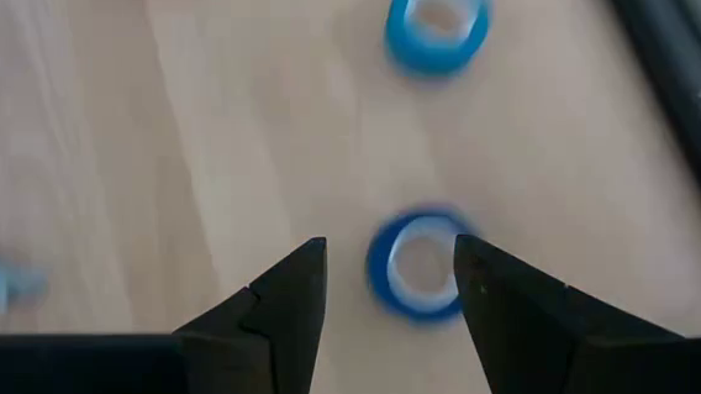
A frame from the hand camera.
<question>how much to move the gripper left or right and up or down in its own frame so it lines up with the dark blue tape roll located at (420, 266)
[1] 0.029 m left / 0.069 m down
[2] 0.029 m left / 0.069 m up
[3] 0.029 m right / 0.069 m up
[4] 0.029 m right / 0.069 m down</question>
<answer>[4]</answer>
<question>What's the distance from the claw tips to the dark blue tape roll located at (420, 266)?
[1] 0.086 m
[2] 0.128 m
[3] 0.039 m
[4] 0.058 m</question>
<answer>[2]</answer>
